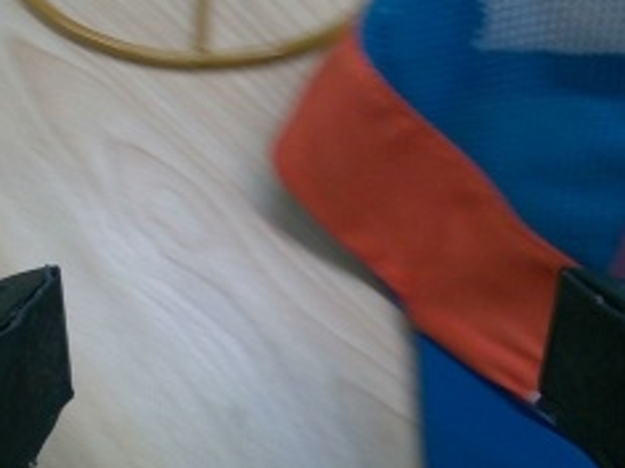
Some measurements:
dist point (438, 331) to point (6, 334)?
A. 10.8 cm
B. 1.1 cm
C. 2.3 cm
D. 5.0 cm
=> A
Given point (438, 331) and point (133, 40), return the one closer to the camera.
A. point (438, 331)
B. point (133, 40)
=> A
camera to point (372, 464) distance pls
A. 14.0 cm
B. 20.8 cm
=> A
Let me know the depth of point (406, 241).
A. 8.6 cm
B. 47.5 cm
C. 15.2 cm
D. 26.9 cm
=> C
